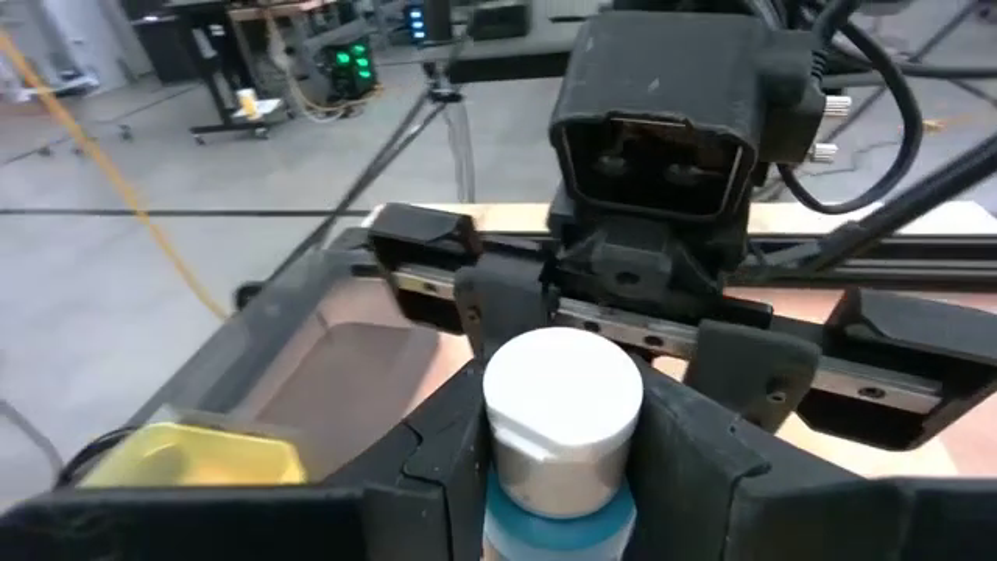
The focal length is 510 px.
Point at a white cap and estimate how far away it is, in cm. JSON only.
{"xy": [563, 379], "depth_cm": 8.7}
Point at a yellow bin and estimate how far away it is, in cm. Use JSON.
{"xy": [175, 454], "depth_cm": 33.8}
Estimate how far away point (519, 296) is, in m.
0.161
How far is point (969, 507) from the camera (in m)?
0.034
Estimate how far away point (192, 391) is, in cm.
34.4
